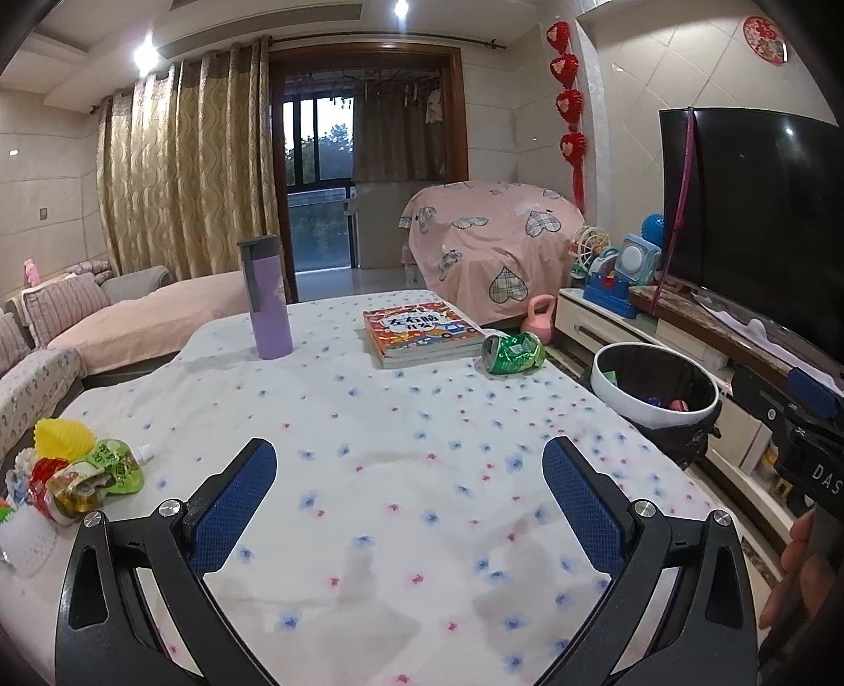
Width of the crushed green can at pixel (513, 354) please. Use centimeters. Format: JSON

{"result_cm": 9.2}

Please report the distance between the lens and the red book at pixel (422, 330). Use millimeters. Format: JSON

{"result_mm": 522}

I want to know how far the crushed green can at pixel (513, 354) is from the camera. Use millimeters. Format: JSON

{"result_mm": 432}

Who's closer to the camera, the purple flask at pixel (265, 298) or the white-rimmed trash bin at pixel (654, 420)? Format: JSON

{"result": "white-rimmed trash bin"}

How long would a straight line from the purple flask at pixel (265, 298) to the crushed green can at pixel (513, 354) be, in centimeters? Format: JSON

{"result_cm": 37.4}

